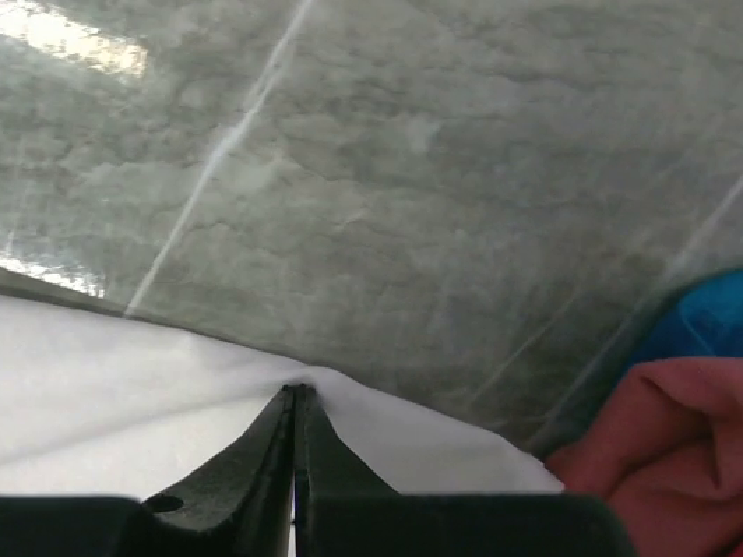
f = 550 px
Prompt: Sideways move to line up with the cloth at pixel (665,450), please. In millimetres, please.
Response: Right 88 millimetres

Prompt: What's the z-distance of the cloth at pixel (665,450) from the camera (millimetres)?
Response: 129 millimetres

